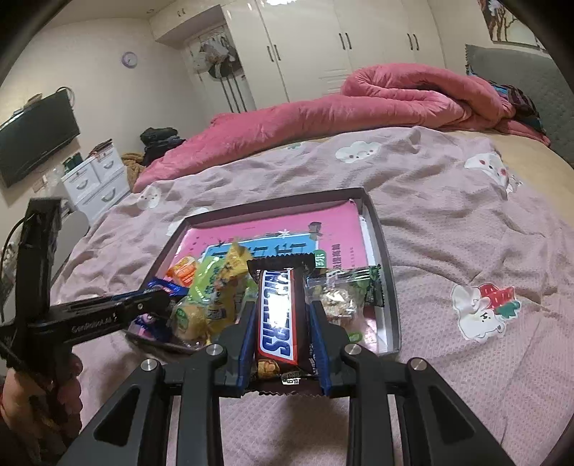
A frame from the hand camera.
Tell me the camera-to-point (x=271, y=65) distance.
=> about 70.3 in
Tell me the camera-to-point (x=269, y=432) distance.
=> about 5.1 in
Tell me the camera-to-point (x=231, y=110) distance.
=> about 108.7 in
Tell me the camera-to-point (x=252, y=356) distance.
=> about 3.5 in
